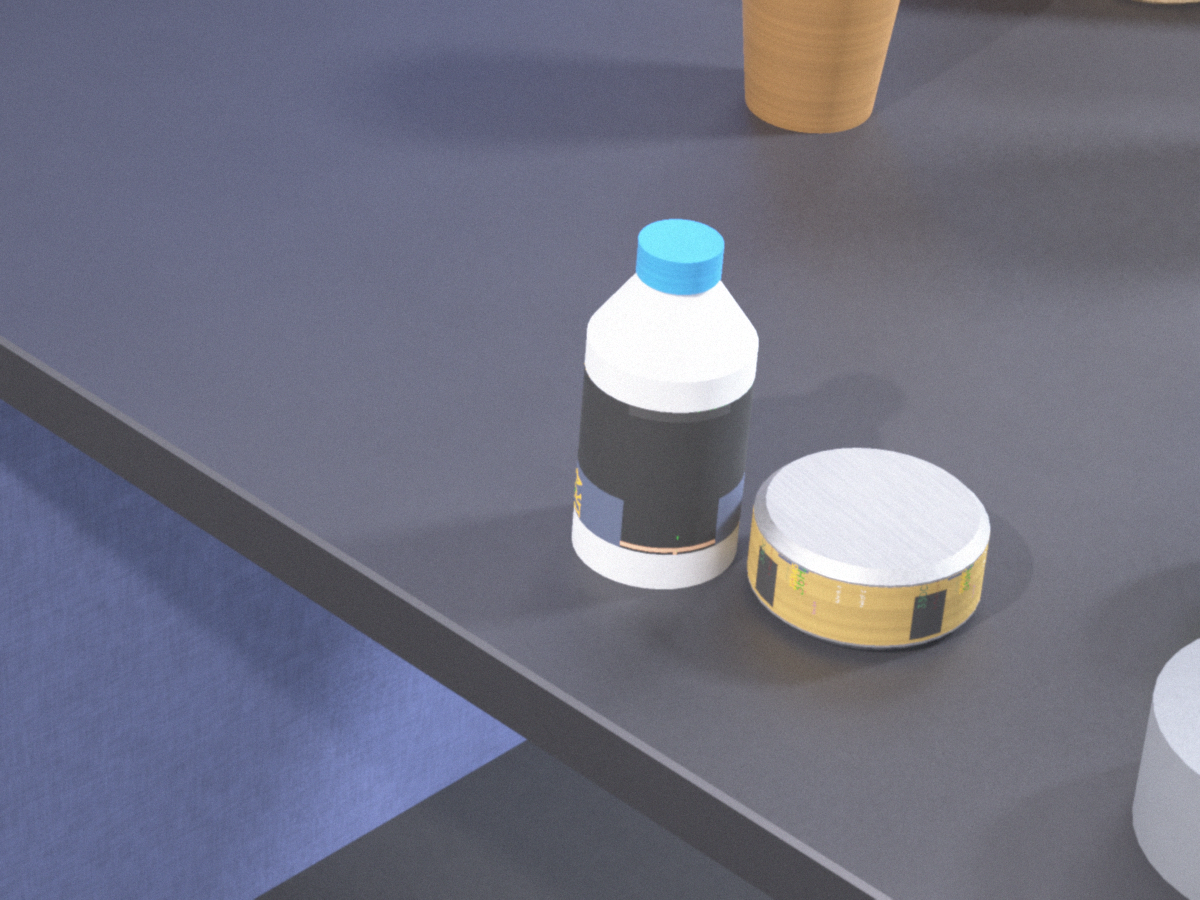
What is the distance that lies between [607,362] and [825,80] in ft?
1.173

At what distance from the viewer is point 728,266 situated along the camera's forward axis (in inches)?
61.21

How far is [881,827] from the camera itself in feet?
4.114

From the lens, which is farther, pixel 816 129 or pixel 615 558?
pixel 816 129

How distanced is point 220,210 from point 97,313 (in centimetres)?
9.6

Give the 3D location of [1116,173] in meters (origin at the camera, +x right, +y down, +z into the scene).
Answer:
(0.225, -0.121, 1.644)

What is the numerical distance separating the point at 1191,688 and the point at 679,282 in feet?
0.737

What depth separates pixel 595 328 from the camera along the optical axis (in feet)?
4.365

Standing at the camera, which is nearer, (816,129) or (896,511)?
(896,511)

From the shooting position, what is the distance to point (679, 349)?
1.311 m

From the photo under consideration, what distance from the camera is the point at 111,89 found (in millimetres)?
1647

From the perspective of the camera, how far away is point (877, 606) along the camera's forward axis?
132.2 cm

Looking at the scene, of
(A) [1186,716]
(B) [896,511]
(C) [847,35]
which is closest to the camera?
(A) [1186,716]

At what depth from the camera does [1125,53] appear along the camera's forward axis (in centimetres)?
174.1

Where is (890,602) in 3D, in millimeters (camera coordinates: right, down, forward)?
(102, 53, 1321)

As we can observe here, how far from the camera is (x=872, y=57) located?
1642 mm

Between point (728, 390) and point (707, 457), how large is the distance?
0.088 feet

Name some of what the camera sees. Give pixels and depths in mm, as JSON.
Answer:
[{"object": "can", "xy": [868, 548], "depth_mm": 1328}]
